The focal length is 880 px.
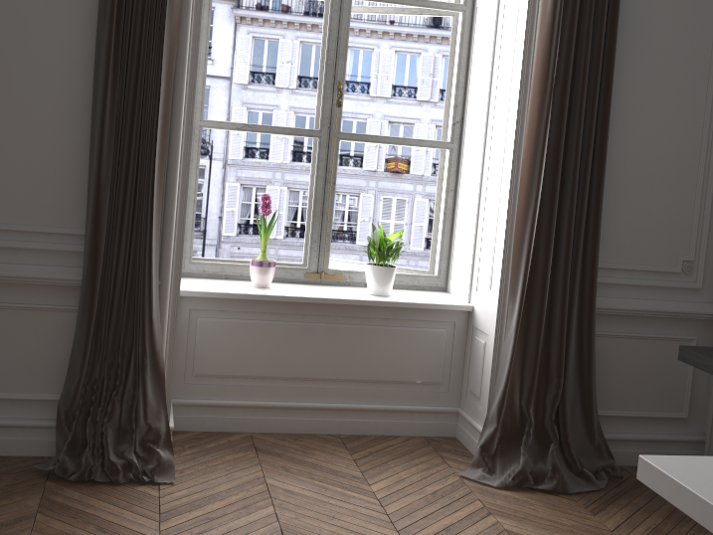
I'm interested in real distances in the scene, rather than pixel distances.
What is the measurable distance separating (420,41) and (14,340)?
15.6ft

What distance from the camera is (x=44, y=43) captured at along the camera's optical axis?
3.55 meters

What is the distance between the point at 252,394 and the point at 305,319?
0.45 metres

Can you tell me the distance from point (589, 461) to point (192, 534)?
6.33 ft

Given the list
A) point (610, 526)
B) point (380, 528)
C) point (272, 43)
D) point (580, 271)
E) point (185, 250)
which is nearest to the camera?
point (380, 528)

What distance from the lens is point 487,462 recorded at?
4.08 meters

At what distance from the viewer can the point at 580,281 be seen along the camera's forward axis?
13.6 ft

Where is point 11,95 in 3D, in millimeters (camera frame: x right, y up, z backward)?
(-1434, 711, -3556)

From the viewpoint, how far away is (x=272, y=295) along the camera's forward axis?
4.24m

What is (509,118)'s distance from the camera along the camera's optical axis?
13.6 feet

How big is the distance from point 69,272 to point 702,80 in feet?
10.1

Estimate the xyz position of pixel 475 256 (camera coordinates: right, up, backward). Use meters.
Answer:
(0.60, 0.06, -4.49)

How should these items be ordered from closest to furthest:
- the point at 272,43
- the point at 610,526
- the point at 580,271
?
1. the point at 610,526
2. the point at 580,271
3. the point at 272,43

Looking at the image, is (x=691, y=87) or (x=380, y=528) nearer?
(x=380, y=528)

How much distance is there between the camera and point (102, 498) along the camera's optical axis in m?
3.43

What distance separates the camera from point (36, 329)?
12.2ft

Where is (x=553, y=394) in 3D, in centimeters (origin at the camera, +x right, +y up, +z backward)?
(89, -57, -410)

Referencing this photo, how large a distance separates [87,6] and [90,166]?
672 millimetres

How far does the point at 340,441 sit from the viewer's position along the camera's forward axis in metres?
4.37

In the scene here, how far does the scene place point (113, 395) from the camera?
368 centimetres

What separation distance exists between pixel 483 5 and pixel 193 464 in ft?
8.81
